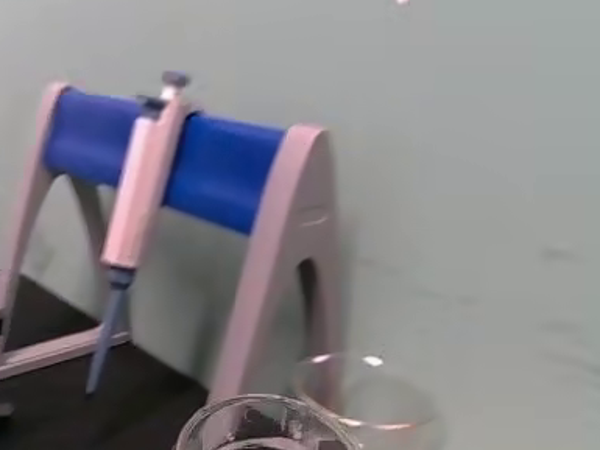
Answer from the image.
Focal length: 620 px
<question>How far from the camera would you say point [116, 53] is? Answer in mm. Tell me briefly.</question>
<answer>Looks like 625 millimeters.</answer>
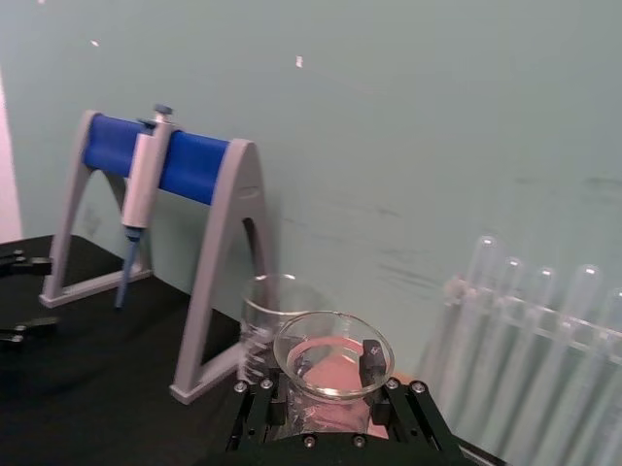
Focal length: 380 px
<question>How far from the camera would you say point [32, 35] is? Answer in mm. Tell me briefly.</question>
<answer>Looks like 754 millimeters.</answer>
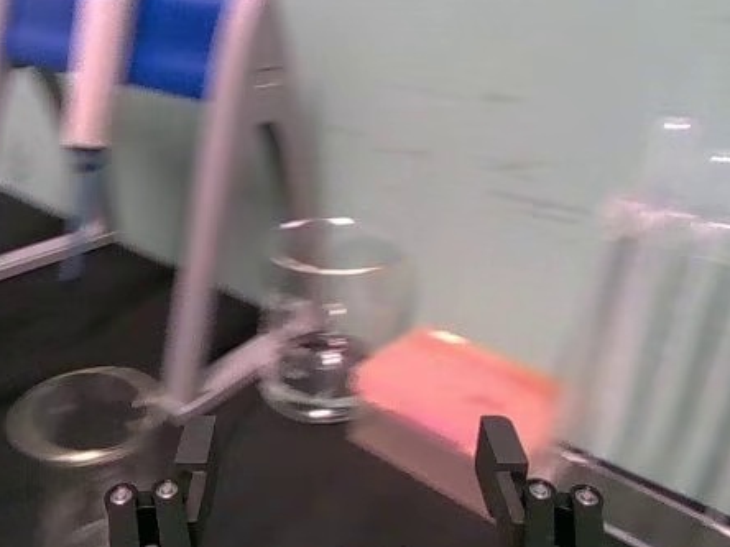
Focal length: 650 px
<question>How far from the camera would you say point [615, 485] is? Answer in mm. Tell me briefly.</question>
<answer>Looks like 418 millimeters.</answer>
